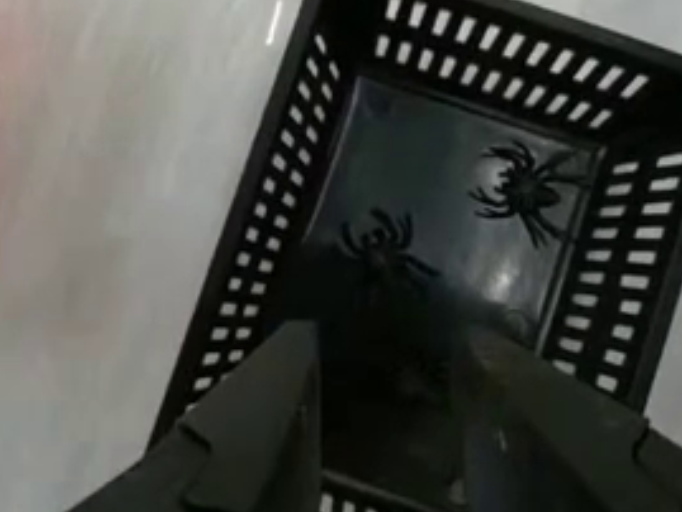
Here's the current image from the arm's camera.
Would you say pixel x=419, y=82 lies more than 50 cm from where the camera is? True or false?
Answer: false
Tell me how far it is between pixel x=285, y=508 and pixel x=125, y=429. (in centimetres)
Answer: 20 cm
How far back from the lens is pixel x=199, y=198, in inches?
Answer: 10 in
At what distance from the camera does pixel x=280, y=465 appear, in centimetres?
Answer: 7 cm
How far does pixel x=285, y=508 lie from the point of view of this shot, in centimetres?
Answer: 7 cm
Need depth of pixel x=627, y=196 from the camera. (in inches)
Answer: 9 in
